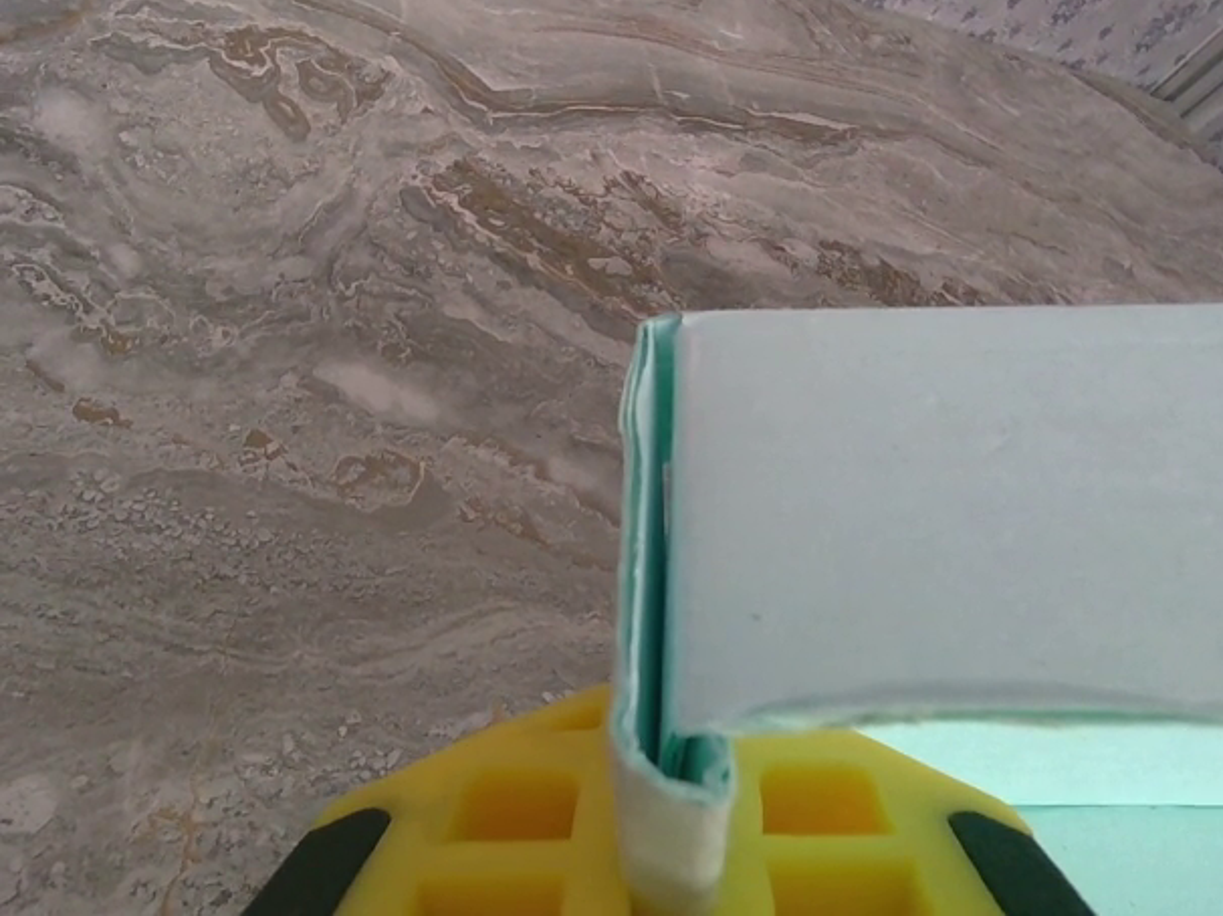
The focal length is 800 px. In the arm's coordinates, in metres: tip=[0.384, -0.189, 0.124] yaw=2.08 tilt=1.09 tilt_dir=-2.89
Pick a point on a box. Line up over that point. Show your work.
Box: at (969, 513)
Going straight down, the gripper lands at: (666, 730)
Offset right in the picture: about -0.001 m
Offset up in the picture: about 0.005 m
Picture right, in the arm's axes = (cos(yaw), sin(yaw)) = (cos(2.08), sin(2.08)) = (-0.487, 0.873)
Picture up, in the arm's axes = (-sin(yaw), cos(yaw)) = (-0.873, -0.487)
Move = offset right * picture right + offset up * picture up = -0.001 * (-0.487, 0.873) + 0.005 * (-0.873, -0.487) = (-0.004, -0.003) m
New position = tip + move = (0.384, -0.189) + (-0.004, -0.003) = (0.380, -0.192) m
Length of the move = sqrt((-0.004)^2 + (-0.003)^2) = 0.005 m
Lined up before the move (within 0.02 m)? 0.005 < 0.02, so yes
